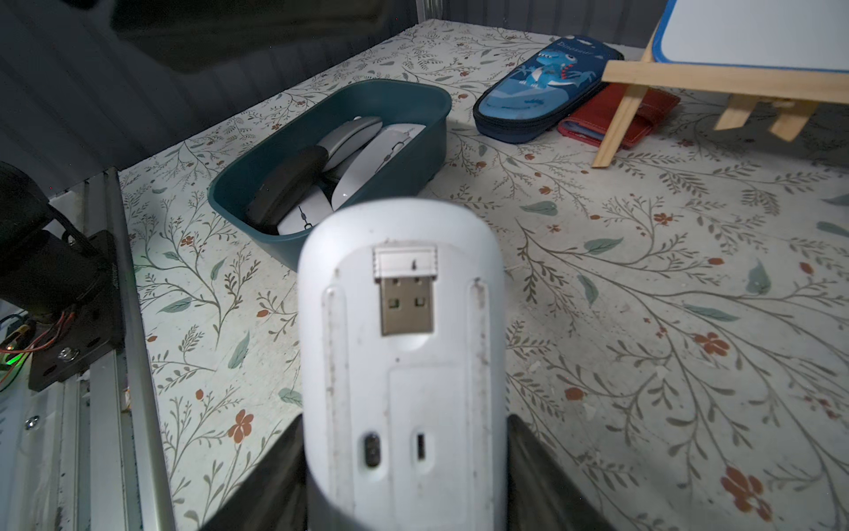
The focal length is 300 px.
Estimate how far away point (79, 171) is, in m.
0.484
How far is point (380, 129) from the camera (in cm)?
37.0
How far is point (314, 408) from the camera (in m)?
0.064
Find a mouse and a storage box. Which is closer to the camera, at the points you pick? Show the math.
Mouse: at (405, 391), depth ~ 6.5 cm
Storage box: at (405, 99), depth ~ 35.0 cm
Comparison: 6.5 < 35.0
Answer: mouse
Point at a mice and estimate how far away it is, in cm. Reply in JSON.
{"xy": [373, 159], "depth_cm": 29.7}
